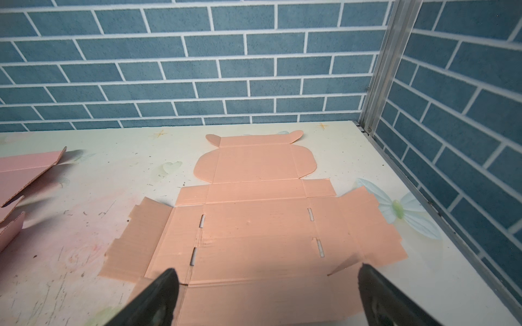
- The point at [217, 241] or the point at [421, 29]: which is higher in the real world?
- It's the point at [421, 29].
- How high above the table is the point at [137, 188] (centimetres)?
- It's 0.0 centimetres up.
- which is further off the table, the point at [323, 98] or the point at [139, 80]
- It's the point at [139, 80].
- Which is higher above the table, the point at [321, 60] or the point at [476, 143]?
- It's the point at [321, 60].
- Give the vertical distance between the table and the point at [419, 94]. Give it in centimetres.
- It's 8.5 centimetres up.
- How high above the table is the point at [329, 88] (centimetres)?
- It's 6.2 centimetres up.
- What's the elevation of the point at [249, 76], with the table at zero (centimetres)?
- Its height is 9.3 centimetres.
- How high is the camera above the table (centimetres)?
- It's 20.5 centimetres up.
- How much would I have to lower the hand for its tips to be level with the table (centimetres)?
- The tips are 10.6 centimetres up.
